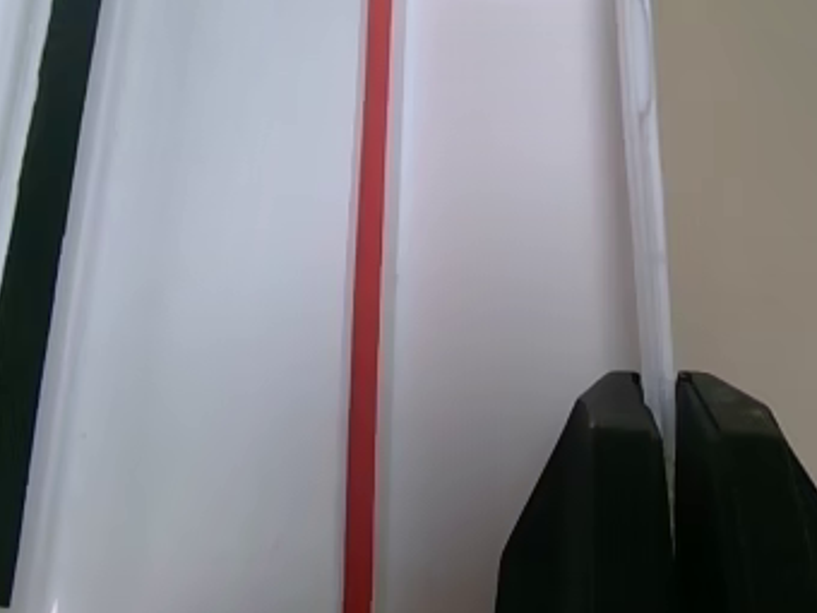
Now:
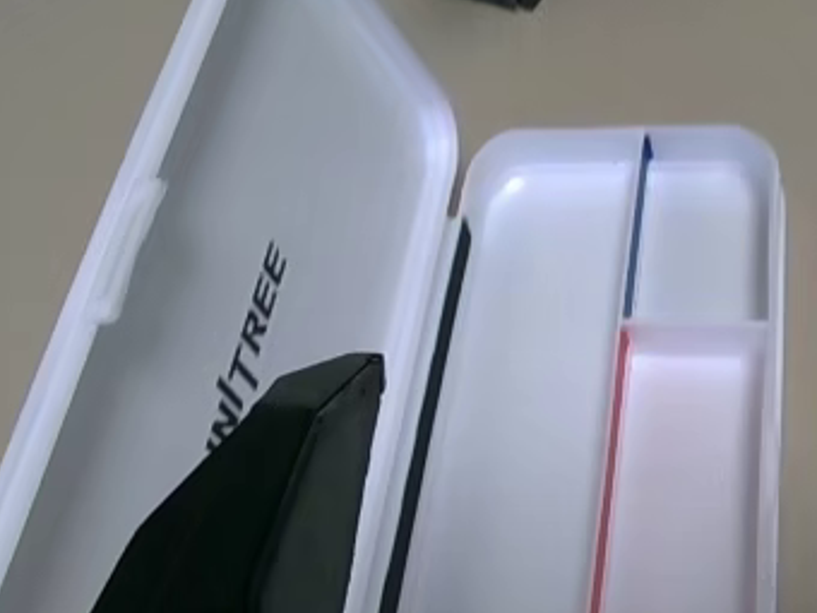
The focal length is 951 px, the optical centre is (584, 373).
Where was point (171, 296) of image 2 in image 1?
out of view
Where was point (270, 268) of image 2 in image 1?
out of view
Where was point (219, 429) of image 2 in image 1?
out of view
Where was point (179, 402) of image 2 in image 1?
out of view
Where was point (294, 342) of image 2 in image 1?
out of view
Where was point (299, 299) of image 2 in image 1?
out of view
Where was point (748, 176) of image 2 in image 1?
out of view
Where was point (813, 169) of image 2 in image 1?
out of view
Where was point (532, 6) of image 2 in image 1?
out of view
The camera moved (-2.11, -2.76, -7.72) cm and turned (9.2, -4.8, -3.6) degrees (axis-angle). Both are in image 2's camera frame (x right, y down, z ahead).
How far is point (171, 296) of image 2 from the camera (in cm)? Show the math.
Match in image 1: out of view, so can't triangulate
Estimated depth ~ 17.6 cm
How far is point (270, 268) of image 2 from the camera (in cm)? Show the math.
Match in image 1: out of view, so can't triangulate
Estimated depth ~ 20.3 cm
